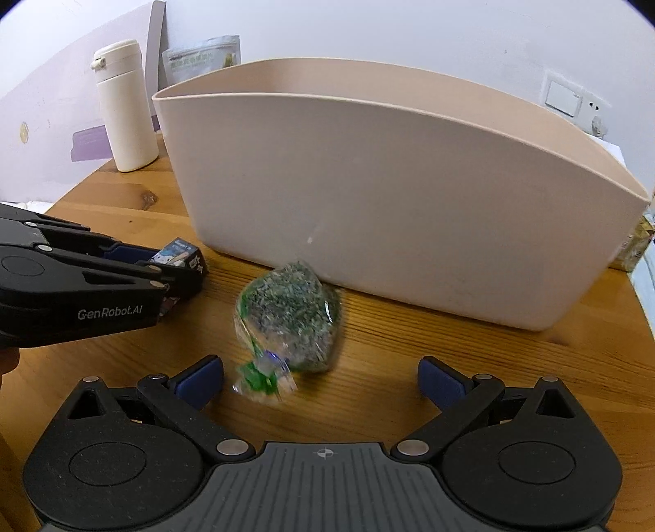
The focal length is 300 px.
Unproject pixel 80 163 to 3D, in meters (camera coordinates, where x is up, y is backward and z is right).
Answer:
(0.362, -0.616, -0.709)

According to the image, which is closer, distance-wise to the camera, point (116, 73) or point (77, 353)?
point (77, 353)

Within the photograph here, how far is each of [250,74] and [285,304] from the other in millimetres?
223

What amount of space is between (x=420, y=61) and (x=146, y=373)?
0.591 meters

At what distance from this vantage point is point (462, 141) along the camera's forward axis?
92 millimetres

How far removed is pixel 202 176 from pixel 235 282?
7.3 cm

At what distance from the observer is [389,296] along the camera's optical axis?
0.175m

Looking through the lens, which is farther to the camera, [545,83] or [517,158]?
[545,83]

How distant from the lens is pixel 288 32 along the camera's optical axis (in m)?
0.426

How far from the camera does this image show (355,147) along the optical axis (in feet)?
0.357

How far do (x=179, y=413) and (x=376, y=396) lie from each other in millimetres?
104

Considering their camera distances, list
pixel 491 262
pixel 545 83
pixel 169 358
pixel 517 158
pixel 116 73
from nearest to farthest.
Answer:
pixel 517 158 → pixel 491 262 → pixel 169 358 → pixel 116 73 → pixel 545 83

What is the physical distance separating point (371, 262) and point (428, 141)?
0.243ft

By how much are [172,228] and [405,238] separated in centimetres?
19.8

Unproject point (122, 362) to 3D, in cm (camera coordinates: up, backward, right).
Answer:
(-4.5, -15.0, -12.1)

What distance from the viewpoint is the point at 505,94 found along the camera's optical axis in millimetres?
208

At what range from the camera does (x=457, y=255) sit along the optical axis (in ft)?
0.440

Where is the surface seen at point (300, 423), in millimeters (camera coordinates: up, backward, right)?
(-65, -136, -12)

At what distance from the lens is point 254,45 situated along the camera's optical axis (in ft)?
1.488

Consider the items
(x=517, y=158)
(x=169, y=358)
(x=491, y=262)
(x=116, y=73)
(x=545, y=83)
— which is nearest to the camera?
(x=517, y=158)

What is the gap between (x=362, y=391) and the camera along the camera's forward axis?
0.486 feet

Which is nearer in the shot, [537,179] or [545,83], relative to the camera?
[537,179]

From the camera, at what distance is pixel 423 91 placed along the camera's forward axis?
237 mm
